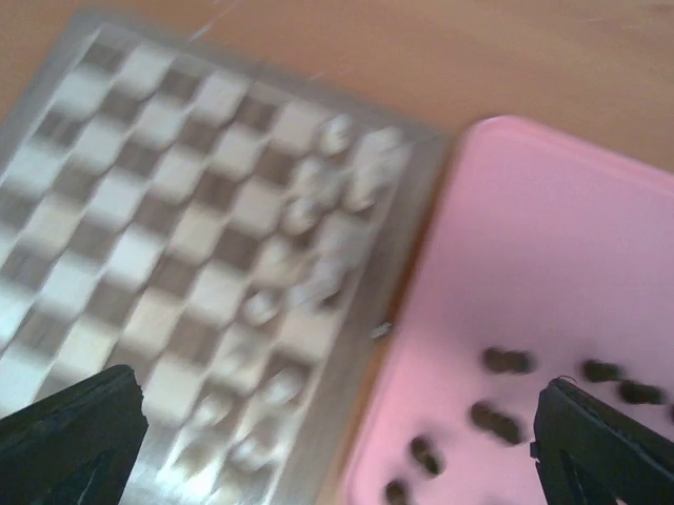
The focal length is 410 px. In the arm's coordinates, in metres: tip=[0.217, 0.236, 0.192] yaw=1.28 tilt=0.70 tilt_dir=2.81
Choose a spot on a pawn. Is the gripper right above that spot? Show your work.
Pawn: pixel (595, 370)
Spot straight below the gripper: (334, 373)
Error right in the picture ~ 0.168 m
Error up in the picture ~ 0.002 m
Picture right, in the arm's axes = (cos(yaw), sin(yaw)) = (cos(1.28), sin(1.28)) = (0.287, 0.958)
Picture up, in the arm's axes = (-sin(yaw), cos(yaw)) = (-0.958, 0.287)
Move = error right * picture right + error up * picture up = 0.168 * (0.287, 0.958) + 0.002 * (-0.958, 0.287) = (0.046, 0.162) m
Goal = tip + move = (0.217, 0.236) + (0.046, 0.162) = (0.263, 0.398) m
Length of the move = sqrt(0.046**2 + 0.162**2) = 0.168 m
Lined up (within 0.02 m)? 0.168 >= 0.02, so no
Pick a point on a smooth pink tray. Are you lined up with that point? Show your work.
Smooth pink tray: pixel (549, 257)
Spot straight below the gripper: (334, 373)
Error right in the picture ~ 0.152 m
Error up in the picture ~ 0.080 m
Picture right, in the arm's axes = (cos(yaw), sin(yaw)) = (cos(1.28), sin(1.28)) = (0.287, 0.958)
Picture up, in the arm's axes = (-sin(yaw), cos(yaw)) = (-0.958, 0.287)
Move = error right * picture right + error up * picture up = 0.152 * (0.287, 0.958) + 0.080 * (-0.958, 0.287) = (-0.033, 0.169) m
Goal = tip + move = (0.217, 0.236) + (-0.033, 0.169) = (0.184, 0.405) m
Length of the move = sqrt((-0.033)**2 + 0.169**2) = 0.172 m
Lined up (within 0.02 m)? 0.172 >= 0.02, so no
